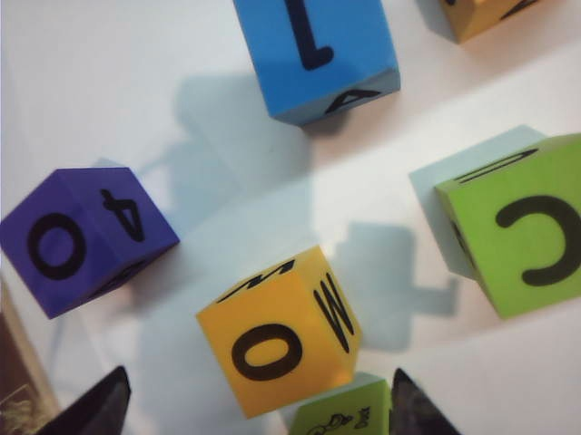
[request] Camera-to-point x=162, y=122 range?
[reply] About 222 millimeters
[request] Could you estimate how far point x=307, y=181 is from the camera?
[reply] About 207 millimeters
[request] Please report the distance between the lens and point x=391, y=283.
[reply] About 204 millimeters
[request] Compare point x=411, y=23 with point x=412, y=418: which one is closer to the camera?
[reply] Point x=412, y=418
